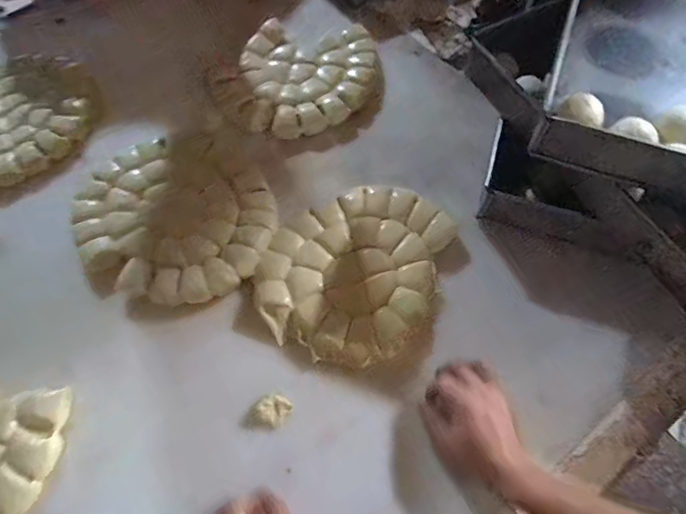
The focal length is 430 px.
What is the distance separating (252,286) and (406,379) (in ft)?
0.707

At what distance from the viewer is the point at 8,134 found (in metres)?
0.673

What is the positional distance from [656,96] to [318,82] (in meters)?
0.460

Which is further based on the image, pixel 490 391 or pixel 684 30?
pixel 684 30

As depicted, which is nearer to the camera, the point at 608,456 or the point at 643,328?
the point at 608,456

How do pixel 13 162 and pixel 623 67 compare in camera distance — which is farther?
pixel 13 162

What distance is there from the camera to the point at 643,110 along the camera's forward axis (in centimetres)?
49.5

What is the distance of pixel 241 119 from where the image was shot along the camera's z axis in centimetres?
67.2

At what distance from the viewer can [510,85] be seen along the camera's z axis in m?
0.536

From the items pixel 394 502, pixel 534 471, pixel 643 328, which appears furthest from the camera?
pixel 643 328

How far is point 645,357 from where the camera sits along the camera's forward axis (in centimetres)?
50.4

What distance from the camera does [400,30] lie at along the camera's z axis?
786 millimetres

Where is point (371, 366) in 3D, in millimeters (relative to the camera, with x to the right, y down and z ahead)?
(33, 126, 494)

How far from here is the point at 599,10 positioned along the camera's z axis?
56.8 centimetres

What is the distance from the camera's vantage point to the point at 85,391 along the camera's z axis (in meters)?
0.493

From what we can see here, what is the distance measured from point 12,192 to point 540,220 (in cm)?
74.6

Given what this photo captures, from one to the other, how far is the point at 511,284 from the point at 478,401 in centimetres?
18.6

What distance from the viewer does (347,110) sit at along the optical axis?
2.186ft

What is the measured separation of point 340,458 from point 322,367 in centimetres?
9.9

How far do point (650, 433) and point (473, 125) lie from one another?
451mm

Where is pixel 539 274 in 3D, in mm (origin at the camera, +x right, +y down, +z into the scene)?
(254, 23, 565)

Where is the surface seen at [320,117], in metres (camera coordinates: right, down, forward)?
(-0.035, -0.213, 0.659)

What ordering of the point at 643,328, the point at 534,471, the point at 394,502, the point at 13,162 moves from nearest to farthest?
the point at 534,471 < the point at 394,502 < the point at 643,328 < the point at 13,162
